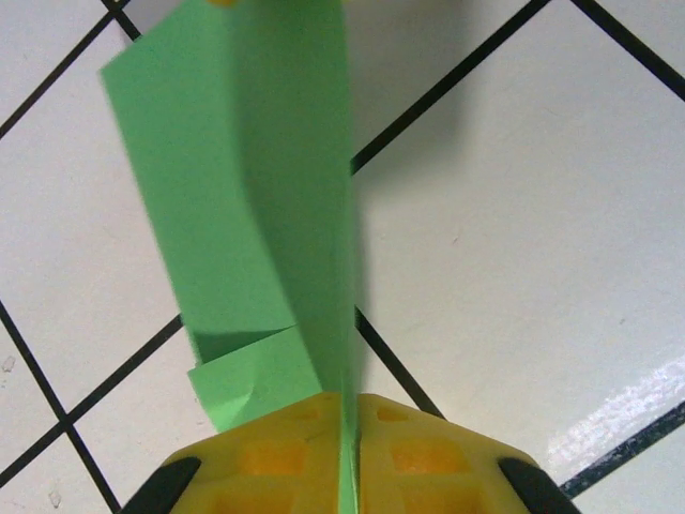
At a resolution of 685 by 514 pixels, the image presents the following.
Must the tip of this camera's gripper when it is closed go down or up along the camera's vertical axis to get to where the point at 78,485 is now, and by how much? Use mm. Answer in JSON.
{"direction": "down", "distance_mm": 40}

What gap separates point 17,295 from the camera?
0.148m

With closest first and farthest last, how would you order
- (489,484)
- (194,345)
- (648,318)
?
(489,484) → (648,318) → (194,345)

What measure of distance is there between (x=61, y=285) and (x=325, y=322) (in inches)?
3.74

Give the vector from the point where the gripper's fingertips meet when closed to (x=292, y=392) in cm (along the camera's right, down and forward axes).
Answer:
(-1.5, 0.4, 2.7)

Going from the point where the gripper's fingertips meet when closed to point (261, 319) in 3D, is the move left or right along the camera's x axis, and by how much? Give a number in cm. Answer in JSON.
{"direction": "left", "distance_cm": 2.5}

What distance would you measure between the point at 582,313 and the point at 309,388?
0.075 meters

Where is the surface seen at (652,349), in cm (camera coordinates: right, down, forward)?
(7.6, 2.2, 10.1)

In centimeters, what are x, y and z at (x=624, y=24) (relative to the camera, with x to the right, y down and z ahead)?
(7.3, -6.0, 10.7)

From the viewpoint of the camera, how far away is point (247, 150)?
0.418 feet

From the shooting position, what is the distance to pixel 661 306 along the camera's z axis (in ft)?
0.333

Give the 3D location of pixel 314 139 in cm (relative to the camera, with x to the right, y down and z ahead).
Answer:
(-0.8, -3.5, 12.3)

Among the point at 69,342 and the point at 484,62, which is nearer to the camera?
the point at 484,62

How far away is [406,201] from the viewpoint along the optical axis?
118 millimetres

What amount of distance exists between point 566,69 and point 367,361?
0.094m

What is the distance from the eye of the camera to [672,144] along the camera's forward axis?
0.338 ft

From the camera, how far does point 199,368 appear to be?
0.423ft

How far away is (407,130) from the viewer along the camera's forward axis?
11.9 centimetres

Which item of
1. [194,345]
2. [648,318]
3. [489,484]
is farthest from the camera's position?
[194,345]

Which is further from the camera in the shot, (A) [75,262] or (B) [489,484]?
(A) [75,262]

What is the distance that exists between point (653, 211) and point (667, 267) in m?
0.014

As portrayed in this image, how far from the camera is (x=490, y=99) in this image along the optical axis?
11.4cm

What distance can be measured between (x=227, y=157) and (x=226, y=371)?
0.211 feet

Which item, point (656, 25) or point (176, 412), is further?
point (176, 412)

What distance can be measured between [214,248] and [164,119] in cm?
4.7

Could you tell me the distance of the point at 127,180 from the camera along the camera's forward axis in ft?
0.459

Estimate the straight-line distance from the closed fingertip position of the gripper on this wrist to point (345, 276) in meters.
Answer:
0.039
